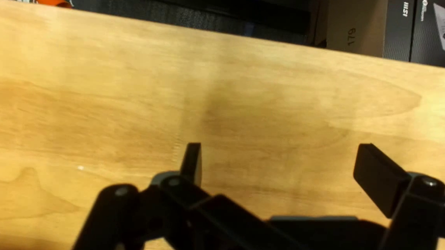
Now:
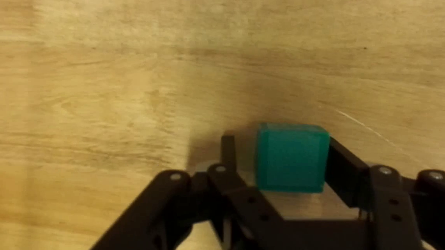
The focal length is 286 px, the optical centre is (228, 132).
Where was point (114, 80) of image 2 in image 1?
hidden
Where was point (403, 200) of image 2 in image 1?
on the gripper
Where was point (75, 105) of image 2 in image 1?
hidden
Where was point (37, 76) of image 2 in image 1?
hidden
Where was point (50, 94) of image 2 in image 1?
hidden
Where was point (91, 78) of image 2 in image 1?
hidden
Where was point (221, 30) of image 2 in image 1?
[285, 180]
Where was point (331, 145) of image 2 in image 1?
on the gripper
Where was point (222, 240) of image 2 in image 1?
on the gripper
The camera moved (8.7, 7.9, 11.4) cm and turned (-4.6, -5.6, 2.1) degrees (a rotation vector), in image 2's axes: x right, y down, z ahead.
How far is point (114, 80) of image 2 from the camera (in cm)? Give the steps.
In image 1: hidden, so can't triangulate
Depth ≈ 16.9 cm
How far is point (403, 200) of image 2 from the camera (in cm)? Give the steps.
In image 1: it moves with the camera, so can't triangulate
Depth ≈ 9.6 cm
